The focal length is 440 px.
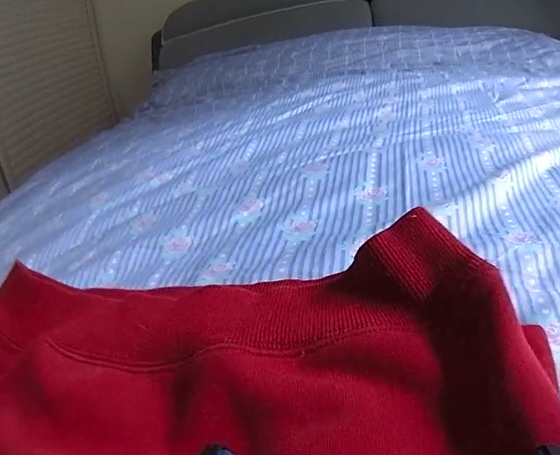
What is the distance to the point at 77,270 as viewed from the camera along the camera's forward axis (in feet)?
1.195

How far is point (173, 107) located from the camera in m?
1.229

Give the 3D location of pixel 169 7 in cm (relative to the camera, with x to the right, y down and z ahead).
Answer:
(-60.5, -112.2, 198.5)

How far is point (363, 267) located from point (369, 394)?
64 mm

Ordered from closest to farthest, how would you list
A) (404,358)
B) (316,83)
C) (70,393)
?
(404,358) → (70,393) → (316,83)

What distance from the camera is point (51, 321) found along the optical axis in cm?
23.9

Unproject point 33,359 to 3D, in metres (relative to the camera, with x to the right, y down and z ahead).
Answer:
(-0.133, 0.059, 0.199)

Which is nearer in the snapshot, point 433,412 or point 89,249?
point 433,412

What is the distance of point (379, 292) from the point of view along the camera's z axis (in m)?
0.185

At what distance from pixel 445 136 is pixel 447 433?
35.8 centimetres

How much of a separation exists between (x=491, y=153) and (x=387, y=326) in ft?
0.936

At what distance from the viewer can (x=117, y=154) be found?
2.474ft

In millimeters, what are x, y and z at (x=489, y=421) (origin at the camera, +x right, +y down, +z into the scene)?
(65, 60, 117)

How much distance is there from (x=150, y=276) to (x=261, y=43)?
153.5 cm

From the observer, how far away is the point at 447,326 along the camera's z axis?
0.523 feet

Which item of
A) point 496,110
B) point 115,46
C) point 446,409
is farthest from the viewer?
point 115,46

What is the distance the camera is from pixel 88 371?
7.56 inches

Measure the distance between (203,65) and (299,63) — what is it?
1.589ft

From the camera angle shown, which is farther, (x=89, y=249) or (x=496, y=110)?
(x=496, y=110)

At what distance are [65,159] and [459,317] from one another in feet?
3.458

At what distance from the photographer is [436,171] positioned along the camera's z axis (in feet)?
1.190

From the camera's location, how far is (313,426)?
136 mm
